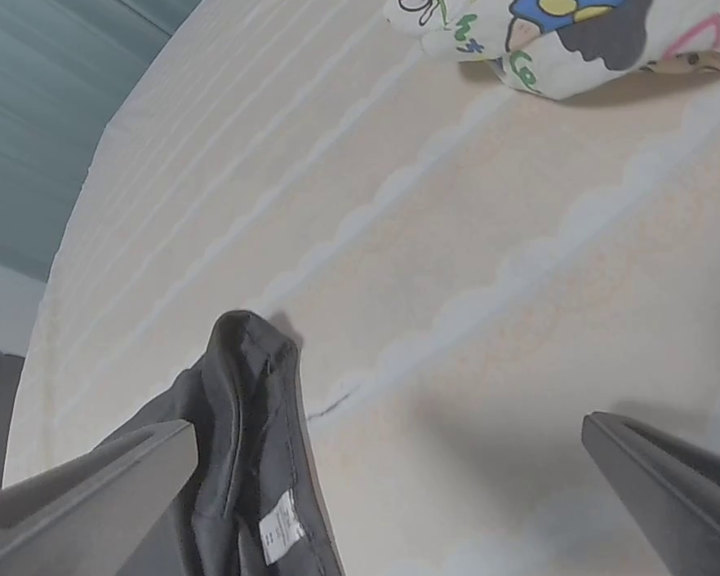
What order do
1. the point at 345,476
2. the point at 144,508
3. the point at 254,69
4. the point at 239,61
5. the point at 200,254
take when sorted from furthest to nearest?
1. the point at 239,61
2. the point at 254,69
3. the point at 200,254
4. the point at 345,476
5. the point at 144,508

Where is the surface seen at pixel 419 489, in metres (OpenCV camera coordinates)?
(0.019, 0.068, 0.138)

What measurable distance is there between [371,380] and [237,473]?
3.02 inches

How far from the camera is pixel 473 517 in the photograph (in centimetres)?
12.2

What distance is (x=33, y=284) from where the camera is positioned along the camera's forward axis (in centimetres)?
217.4

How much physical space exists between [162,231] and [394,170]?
0.300m

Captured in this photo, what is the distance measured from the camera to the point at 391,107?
218 millimetres

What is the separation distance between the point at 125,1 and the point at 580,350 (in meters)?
1.723

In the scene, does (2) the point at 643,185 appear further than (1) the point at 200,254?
No

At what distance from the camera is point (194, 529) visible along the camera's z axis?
0.191 metres

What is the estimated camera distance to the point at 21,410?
0.681 m

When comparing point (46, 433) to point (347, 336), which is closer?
point (347, 336)

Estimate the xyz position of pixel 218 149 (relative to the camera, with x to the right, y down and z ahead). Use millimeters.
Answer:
(-134, -126, 373)

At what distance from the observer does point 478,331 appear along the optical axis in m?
0.144

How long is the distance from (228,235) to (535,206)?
21.7 cm

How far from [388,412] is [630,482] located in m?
0.094

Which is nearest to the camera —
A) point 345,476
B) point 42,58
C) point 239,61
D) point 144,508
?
point 144,508

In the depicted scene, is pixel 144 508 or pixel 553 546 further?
pixel 553 546

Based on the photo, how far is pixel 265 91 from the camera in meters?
0.346

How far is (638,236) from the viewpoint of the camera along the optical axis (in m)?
0.115

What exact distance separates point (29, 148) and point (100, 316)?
5.624 feet

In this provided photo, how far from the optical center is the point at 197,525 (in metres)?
0.190

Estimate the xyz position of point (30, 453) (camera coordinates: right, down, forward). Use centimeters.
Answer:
(-50.9, 27.5, 55.5)
